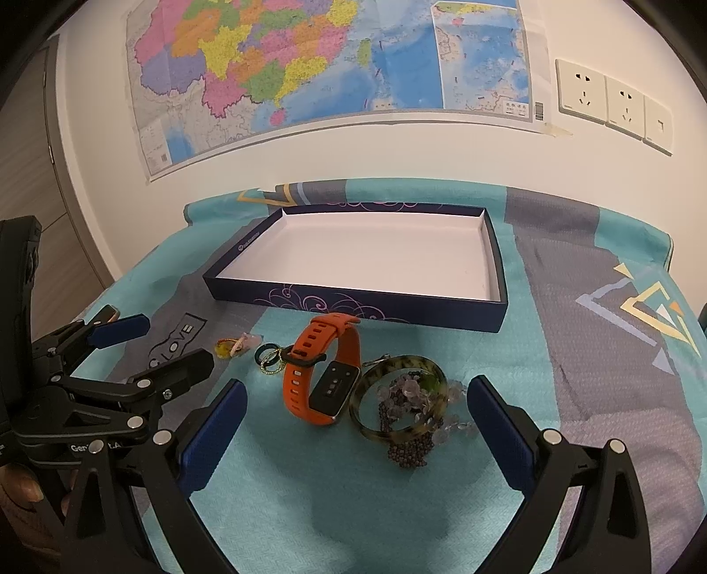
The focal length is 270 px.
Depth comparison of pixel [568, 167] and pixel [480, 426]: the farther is pixel [568, 167].
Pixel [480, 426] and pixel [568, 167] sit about 0.416 meters from each other.
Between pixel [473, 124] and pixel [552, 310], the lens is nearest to pixel [552, 310].
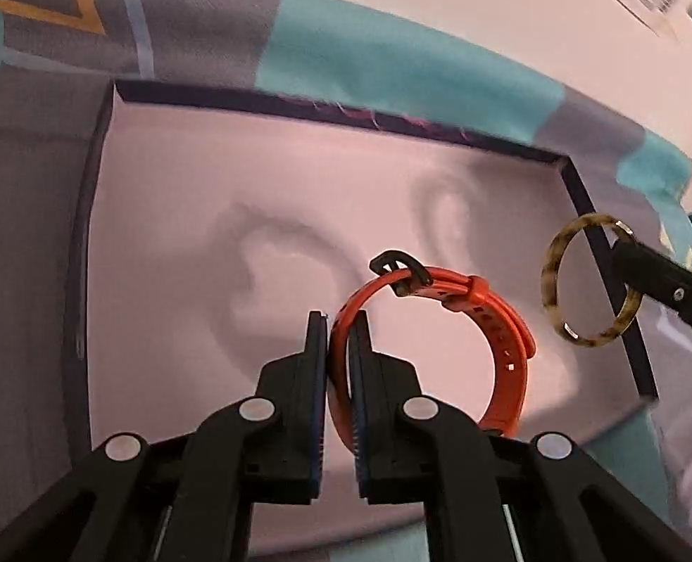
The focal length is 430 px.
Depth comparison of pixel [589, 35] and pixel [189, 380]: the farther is pixel [589, 35].
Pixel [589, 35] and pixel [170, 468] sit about 0.386 meters from each other.
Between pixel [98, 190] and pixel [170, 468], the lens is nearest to pixel [170, 468].
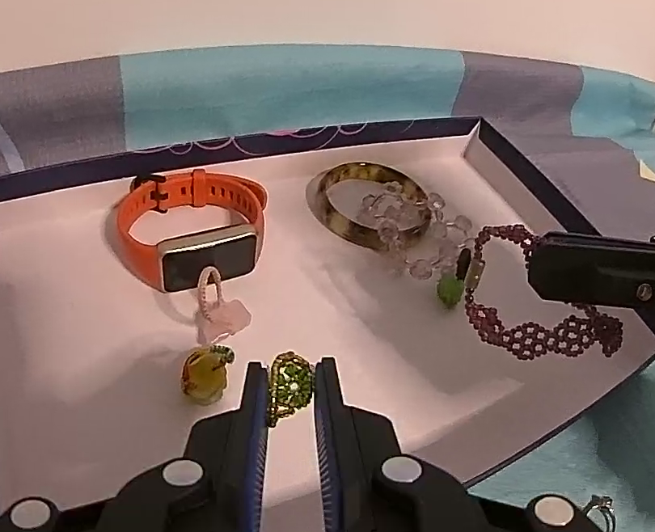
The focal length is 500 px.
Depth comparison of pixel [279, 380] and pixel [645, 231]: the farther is pixel [645, 231].
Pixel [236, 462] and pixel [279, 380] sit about 0.045 meters from each other.
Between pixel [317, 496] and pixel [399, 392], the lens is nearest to pixel [317, 496].
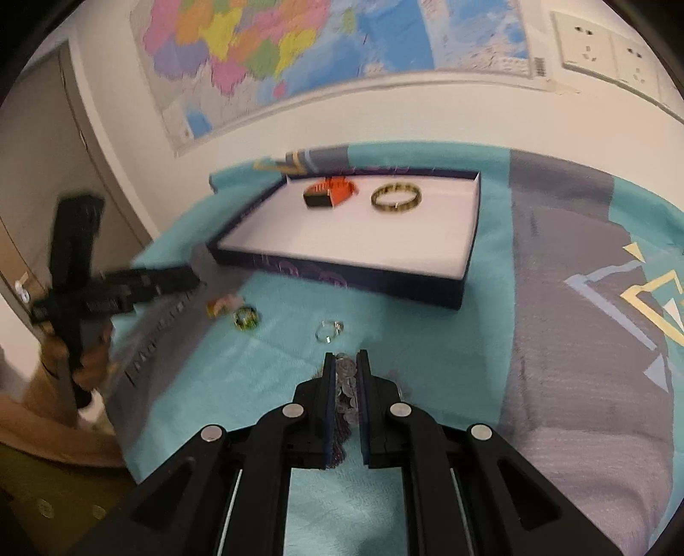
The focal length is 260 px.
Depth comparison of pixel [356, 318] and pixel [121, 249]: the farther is pixel [121, 249].
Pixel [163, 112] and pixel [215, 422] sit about 0.860 meters from each other.
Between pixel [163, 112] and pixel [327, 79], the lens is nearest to pixel [327, 79].
